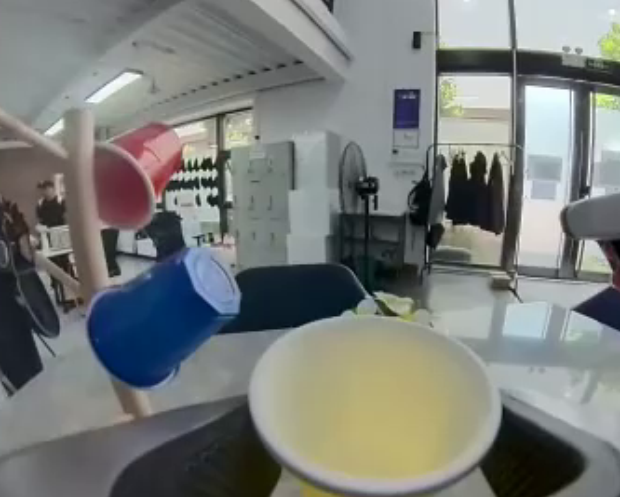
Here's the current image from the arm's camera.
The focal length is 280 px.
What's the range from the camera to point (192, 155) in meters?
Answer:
4.90
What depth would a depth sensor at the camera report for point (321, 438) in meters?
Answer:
0.07
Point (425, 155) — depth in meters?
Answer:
2.88
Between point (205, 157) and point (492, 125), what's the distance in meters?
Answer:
4.41
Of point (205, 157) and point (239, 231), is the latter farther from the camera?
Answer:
No.
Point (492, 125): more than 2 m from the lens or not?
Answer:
Yes.
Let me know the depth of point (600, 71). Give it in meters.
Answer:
1.82
